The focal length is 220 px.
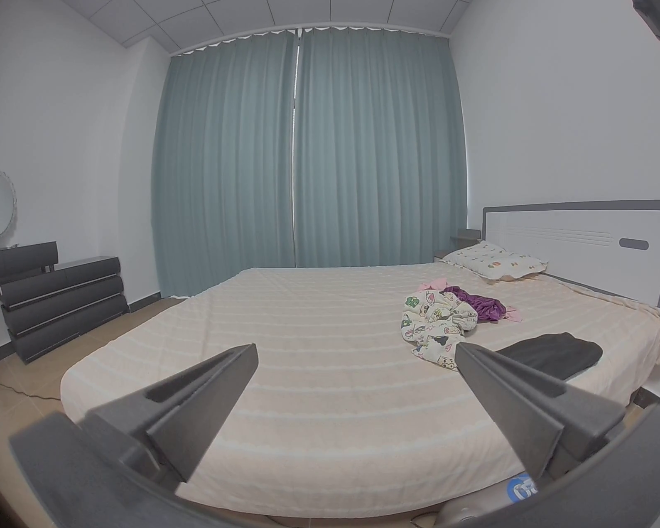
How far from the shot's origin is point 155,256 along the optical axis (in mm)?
2071

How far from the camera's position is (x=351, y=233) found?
194.2 cm

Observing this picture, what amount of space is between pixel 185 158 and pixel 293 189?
122.8cm

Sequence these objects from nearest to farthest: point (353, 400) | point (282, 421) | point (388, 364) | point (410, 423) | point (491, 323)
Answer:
point (410, 423) < point (282, 421) < point (353, 400) < point (388, 364) < point (491, 323)

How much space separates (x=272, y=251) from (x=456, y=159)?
2.00 meters

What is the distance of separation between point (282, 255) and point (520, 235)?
194.8cm

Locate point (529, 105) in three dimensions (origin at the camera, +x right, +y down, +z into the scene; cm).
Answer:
(130.1, -103.0, 81.9)

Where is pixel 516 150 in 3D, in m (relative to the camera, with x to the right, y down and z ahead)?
(1.319, -0.787, 1.058)

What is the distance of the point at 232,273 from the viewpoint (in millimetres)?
2079

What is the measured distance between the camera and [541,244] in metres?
0.95

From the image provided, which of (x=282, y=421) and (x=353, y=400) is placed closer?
(x=282, y=421)

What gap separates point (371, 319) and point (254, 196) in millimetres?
1651

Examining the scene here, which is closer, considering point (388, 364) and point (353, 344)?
point (388, 364)

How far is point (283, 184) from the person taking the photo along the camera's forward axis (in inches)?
74.07

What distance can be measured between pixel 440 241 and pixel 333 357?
180.9 cm

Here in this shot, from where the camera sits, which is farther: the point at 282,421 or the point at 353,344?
the point at 353,344

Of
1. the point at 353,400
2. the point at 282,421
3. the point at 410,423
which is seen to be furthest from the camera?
the point at 353,400

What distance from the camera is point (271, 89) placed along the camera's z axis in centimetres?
167.9

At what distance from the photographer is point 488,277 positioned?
3.290 ft

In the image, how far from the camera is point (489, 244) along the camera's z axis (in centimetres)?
142.0

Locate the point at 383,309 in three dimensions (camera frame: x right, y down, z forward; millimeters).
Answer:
(212, 185, 846)

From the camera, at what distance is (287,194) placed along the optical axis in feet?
6.23

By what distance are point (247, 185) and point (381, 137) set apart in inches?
52.31
